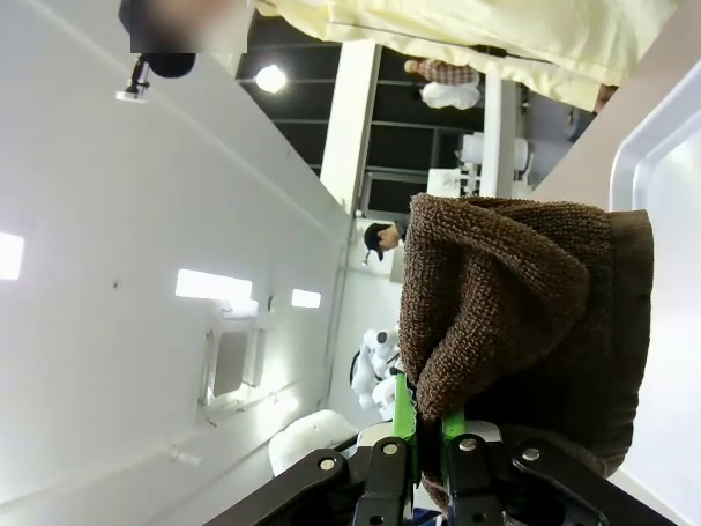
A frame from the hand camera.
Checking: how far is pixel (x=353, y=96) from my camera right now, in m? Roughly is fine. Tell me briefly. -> The distance between the lens and pixel (x=353, y=96) is 6.13 m.
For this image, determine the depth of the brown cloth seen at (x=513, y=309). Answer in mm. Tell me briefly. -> Looking through the camera, the brown cloth seen at (x=513, y=309) is about 110 mm away.
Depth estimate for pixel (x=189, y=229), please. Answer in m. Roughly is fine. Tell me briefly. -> The estimated depth of pixel (x=189, y=229) from the camera is 2.57 m.
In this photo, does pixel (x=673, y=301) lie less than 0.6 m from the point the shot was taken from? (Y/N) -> Y
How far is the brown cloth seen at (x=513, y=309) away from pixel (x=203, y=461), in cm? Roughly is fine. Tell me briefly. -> Measured in 3D, the distance from the brown cloth seen at (x=513, y=309) to pixel (x=203, y=461) is 331 cm.
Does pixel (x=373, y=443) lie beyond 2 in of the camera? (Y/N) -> Y
